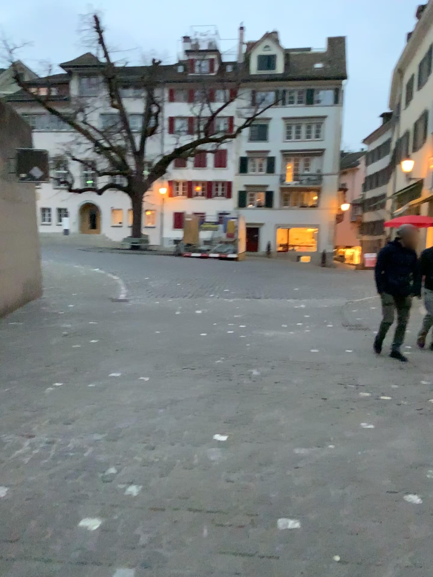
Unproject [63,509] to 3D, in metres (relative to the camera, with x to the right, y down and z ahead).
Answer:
(-0.75, 1.12, 2.34)

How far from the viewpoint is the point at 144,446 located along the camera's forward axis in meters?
3.10

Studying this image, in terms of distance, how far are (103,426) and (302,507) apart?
1.54 m

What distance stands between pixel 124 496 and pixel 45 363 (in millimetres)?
2604

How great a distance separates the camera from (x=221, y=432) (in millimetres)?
3393

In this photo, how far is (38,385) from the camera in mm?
4148

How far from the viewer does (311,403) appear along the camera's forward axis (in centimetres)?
412

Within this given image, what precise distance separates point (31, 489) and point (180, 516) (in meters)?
0.81

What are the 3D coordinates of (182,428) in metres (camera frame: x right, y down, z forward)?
(-0.24, 1.05, 3.43)

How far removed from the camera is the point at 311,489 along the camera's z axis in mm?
2676

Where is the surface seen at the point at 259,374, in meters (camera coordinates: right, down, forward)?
(0.45, 0.94, 4.87)

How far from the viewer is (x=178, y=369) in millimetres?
4855

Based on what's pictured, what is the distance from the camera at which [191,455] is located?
9.90ft

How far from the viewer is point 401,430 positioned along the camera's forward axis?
364 centimetres

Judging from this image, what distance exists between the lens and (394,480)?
2.86 metres

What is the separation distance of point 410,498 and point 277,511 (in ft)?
2.63
